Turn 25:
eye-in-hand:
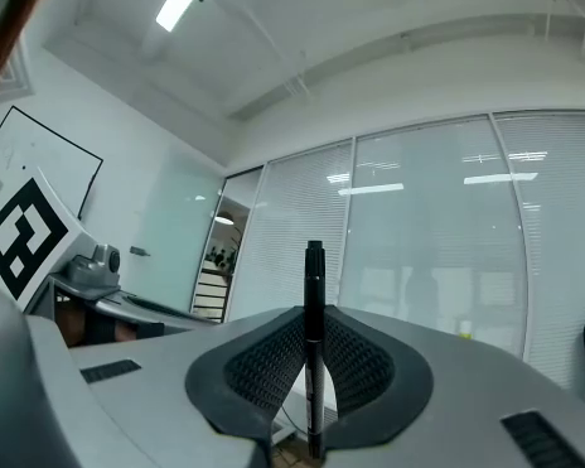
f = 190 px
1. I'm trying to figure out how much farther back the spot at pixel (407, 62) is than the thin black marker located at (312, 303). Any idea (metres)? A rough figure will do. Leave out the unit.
1.13
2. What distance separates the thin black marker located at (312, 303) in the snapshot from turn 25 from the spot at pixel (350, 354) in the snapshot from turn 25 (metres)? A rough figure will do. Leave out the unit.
0.03
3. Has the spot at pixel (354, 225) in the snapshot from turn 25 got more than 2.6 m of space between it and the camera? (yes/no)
no
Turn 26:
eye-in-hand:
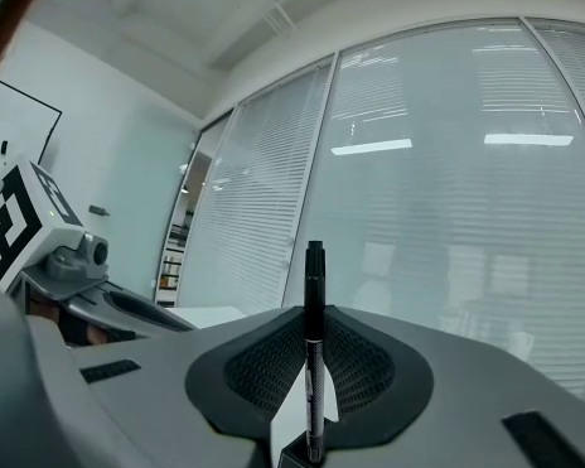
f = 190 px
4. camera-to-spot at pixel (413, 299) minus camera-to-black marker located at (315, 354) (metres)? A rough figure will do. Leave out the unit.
0.35
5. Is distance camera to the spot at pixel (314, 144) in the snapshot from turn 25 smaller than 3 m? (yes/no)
yes
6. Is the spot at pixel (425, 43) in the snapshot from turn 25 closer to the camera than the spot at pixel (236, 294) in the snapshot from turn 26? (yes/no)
no
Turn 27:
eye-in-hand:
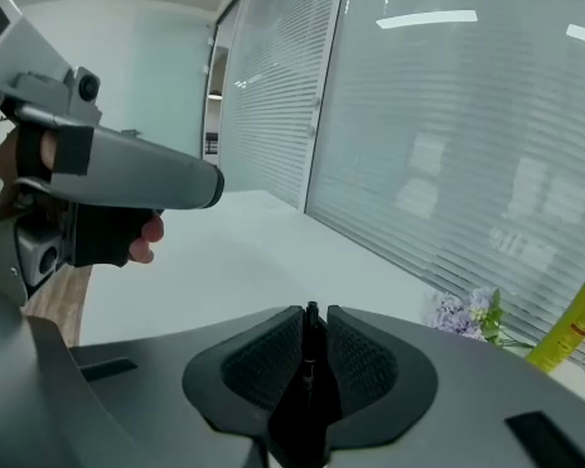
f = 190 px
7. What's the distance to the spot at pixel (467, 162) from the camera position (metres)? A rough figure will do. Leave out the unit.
0.26
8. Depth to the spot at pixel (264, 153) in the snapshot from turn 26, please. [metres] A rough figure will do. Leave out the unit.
1.06
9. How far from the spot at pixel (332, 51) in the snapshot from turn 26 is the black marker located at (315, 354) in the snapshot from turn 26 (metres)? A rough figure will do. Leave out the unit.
1.42
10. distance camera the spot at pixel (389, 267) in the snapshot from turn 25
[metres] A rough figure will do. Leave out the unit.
1.04
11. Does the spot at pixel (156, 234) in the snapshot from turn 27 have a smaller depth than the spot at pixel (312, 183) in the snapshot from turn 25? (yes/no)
yes
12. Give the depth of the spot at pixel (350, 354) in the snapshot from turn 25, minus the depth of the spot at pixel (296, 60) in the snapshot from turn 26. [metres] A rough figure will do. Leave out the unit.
-1.02
